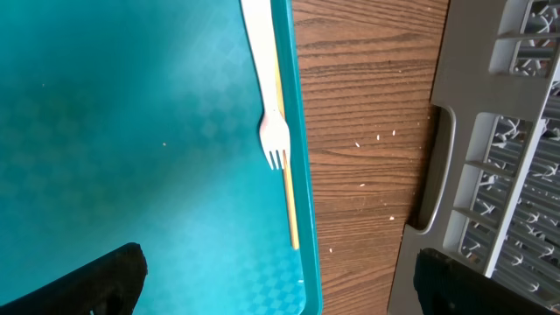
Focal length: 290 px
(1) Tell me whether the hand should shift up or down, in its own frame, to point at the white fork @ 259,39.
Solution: up
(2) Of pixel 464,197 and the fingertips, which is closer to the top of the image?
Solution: pixel 464,197
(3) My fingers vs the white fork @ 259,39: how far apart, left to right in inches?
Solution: left by 0.7
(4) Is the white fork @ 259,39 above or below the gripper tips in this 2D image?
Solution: above
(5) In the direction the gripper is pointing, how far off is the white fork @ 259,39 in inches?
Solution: 6.6
